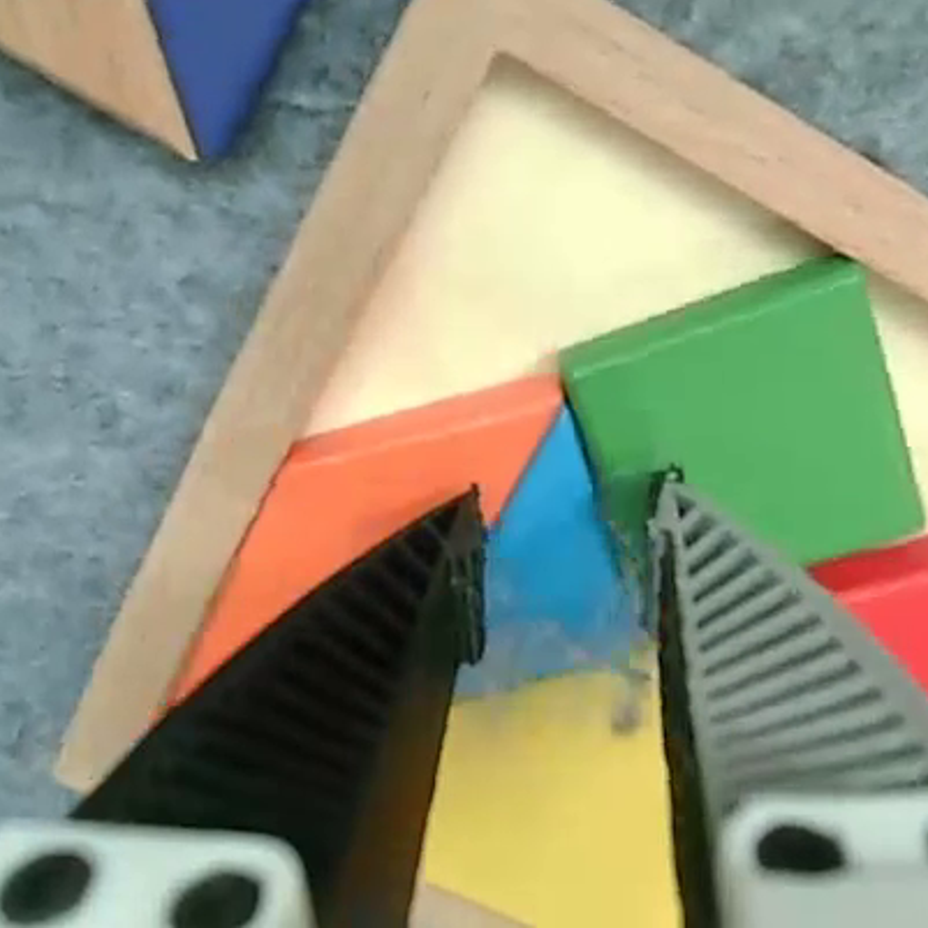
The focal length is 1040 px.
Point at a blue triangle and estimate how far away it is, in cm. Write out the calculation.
Position in the image: (561, 614)
Edges: (487, 546), (616, 574)
Span in pixels = sqrt((616 - 487)^2 + (574 - 546)^2) = 132 px
True span ≈ 1.6 cm
Depth = focal length * true span / span in pixels = 1040 * 1.6 / 132 = 12.6 cm
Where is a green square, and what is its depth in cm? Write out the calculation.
Position in the image: (755, 389)
Edges: (600, 484), (890, 388)
Span in pixels = sqrt((890 - 600)^2 + (484 - 388)^2) = 305 px
True span ≈ 3.4 cm
Depth = focal length * true span / span in pixels = 1040 * 3.4 / 305 = 11.6 cm
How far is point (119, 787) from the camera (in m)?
0.08
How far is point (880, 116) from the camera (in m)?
0.12
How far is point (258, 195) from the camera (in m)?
0.12
